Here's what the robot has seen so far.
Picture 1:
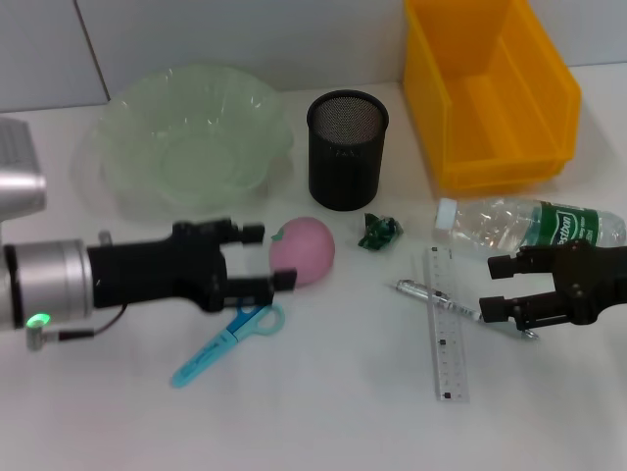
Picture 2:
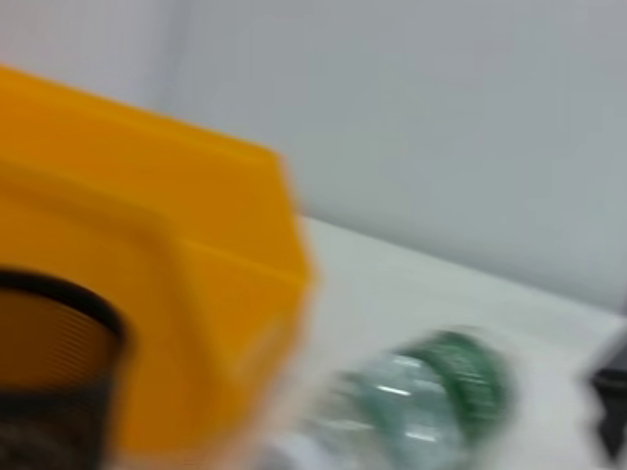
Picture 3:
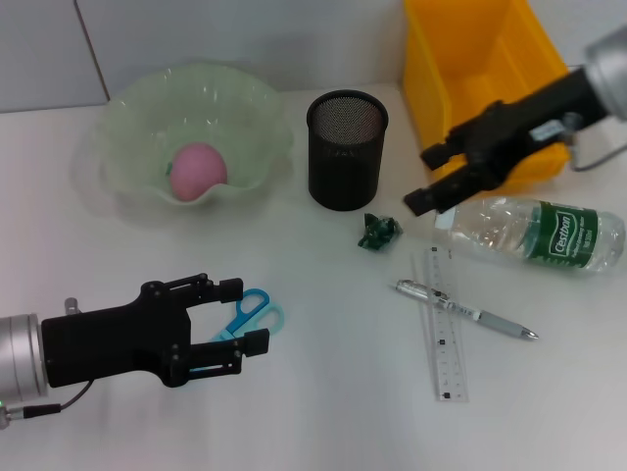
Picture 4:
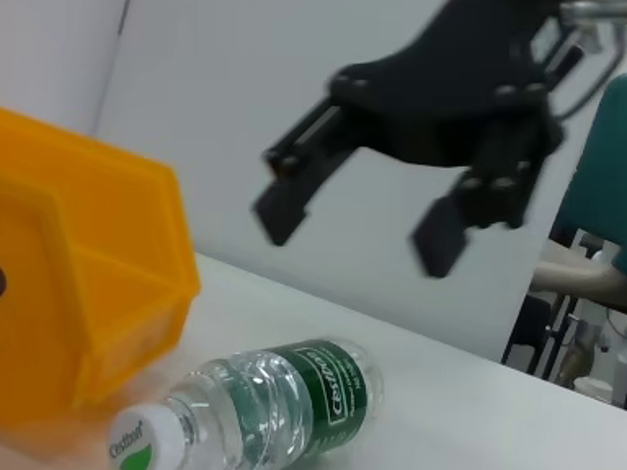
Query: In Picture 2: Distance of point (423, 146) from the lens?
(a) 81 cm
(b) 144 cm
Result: a
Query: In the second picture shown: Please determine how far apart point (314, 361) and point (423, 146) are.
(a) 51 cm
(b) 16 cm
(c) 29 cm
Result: c
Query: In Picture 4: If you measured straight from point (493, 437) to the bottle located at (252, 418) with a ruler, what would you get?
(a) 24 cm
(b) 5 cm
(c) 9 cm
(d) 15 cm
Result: a
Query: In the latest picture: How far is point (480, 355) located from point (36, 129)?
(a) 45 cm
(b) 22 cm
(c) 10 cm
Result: a
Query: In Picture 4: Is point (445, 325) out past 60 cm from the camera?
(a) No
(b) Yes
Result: b
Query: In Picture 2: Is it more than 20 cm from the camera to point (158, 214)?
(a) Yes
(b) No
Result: a
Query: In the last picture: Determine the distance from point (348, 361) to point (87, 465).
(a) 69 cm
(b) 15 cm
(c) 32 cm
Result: b
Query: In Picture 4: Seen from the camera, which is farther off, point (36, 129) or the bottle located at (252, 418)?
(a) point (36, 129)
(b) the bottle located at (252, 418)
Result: a
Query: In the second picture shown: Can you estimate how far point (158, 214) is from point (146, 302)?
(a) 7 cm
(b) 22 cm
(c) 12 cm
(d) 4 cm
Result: d
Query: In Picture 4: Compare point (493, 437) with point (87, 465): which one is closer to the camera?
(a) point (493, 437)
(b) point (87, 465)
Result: b
